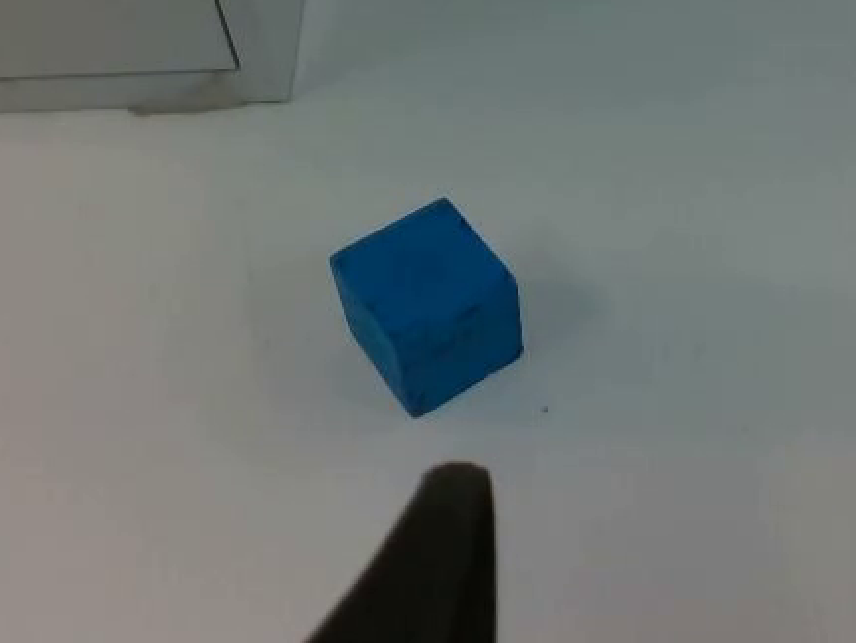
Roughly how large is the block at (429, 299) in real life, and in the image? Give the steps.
Real span ≈ 6.7 cm
Edges: (385, 225), (477, 380)
Span in the image = √((477 - 385)² + (380 - 225)²) = 180 px
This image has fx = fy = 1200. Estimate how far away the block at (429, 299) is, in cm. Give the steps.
Depth = focal length · real span / span in the image = 1200 · 6.7 / 180 = 44.7 cm
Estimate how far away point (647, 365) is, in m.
0.455
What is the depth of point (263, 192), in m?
0.518
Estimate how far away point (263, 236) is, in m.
0.503
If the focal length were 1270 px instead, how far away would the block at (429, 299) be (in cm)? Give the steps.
Depth = focal length · real span / span in the image = 1270 · 6.7 / 180 = 47.3 cm
